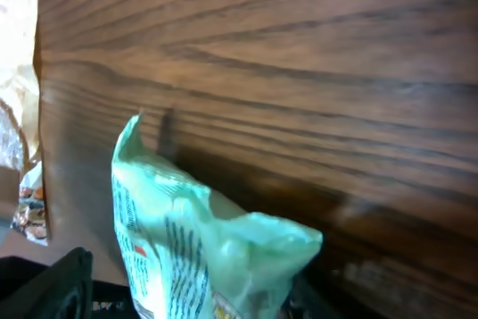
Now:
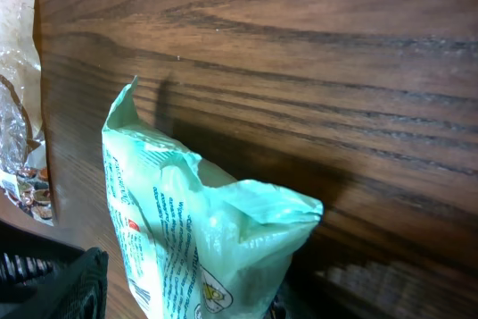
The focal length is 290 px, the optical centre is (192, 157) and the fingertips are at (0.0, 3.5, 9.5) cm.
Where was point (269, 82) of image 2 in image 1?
[257, 110]
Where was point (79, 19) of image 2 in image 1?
[80, 48]
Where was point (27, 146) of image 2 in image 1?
[23, 167]
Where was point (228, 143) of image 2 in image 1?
[226, 165]
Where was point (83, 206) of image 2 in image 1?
[79, 226]
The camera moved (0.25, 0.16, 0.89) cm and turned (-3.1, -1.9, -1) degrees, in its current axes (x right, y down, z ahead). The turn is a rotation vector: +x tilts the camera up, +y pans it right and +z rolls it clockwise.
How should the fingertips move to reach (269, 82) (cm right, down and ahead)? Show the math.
Same point in image 1: (257, 110)
Lens distortion: small
With the camera's turn undone = (257, 110) rotated by (3.1, 1.9, 1) degrees = (269, 95)
Parallax in y = 95 - 82 = 13 px
Pixels from centre = 95 - 157 = -62 px
Depth = (focal length × move down - pixels from centre × move ahead) / parallax = (290 × 0.16 - (-62) × 0.89) / 13 = (46.4 - (-55.18)) / 13 = 101.58 / 13 = 7.8 cm
Right of the camera = (x - centre x) × depth / focal length = (269 - 192) × 7.8 / 290 = 2.1 cm
Down from the camera = (y - centre y) × depth / focal length = (82 - 157) × 7.8 / 290 = -2.0 cm
Offset = (right, down, depth) - fingertips = (2.1, -2.0, 7.8) - (0.0, 3.5, 9.5) = (2.1, -5.5, -1.7) cm
Between the fingers? no
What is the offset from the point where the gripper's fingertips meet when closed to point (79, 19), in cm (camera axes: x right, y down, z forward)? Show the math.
Same point in image 1: (80, 48)
Lens distortion: small
With the camera's turn undone = (80, 48) rotated by (3.1, 1.9, 1) degrees = (91, 29)
Parallax in x = 91 - 79 = 12 px
Pixels from centre = 91 - 192 = -101 px
Depth = (focal length × move right - pixels from centre × move ahead) / parallax = (290 × 0.25 - (-101) × 0.89) / 12 = (72.5 - (-89.89)) / 12 = 162.39 / 12 = 13.5 cm
Right of the camera = (x - centre x) × depth / focal length = (79 - 192) × 13.5 / 290 = -5.3 cm
Down from the camera = (y - centre y) × depth / focal length = (19 - 157) × 13.5 / 290 = -6.4 cm
Offset = (right, down, depth) - fingertips = (-5.3, -6.4, 13.5) - (0.0, 3.5, 9.5) = (-5.3, -9.9, 4.0) cm
Between the fingers? no
